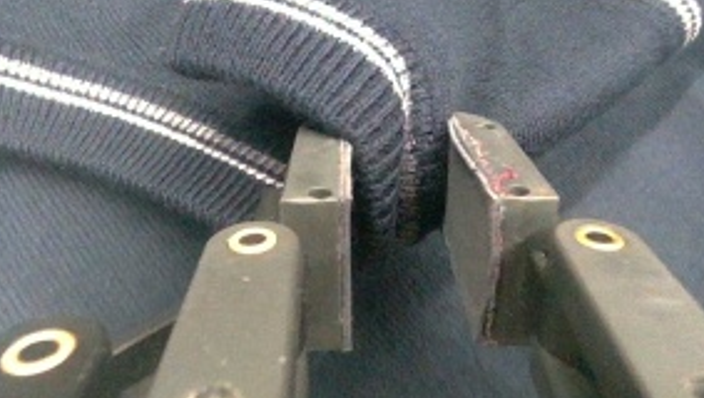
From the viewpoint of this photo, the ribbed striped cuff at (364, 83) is 10 cm away.
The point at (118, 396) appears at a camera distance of 7 cm.
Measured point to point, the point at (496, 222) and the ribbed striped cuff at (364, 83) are 4 cm apart.
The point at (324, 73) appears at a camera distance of 10 cm.
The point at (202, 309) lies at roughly 6 cm from the camera.
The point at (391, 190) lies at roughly 10 cm from the camera.
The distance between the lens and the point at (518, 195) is 8 cm.
